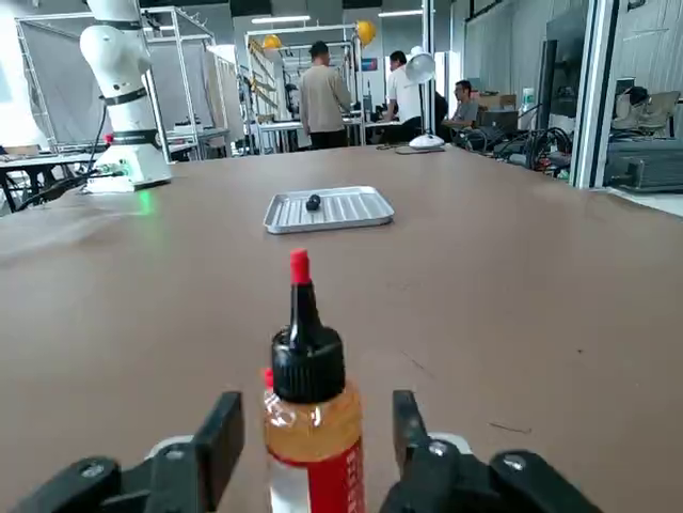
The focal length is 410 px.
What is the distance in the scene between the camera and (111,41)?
0.988 meters

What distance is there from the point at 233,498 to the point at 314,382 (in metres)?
0.115

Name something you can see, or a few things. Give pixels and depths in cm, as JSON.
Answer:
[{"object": "oil bottle", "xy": [320, 434], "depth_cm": 11.9}]

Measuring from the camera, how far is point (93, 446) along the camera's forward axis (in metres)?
0.231

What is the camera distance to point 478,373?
0.268m

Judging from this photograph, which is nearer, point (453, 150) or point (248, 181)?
point (248, 181)

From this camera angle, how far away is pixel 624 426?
0.216 meters

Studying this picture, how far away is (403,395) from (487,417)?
11.8 cm

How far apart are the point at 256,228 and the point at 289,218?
58 millimetres

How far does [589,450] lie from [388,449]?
9.9cm

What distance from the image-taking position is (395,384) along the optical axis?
0.264 meters

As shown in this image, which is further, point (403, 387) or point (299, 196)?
point (299, 196)

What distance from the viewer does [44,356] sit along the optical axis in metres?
0.327

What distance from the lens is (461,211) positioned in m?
0.658

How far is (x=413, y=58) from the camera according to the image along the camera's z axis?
4.745 ft

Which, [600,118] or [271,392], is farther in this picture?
[600,118]

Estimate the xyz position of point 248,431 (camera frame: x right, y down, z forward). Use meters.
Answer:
(-0.054, 0.098, 0.234)

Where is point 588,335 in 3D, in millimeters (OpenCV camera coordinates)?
(180, 56, 301)
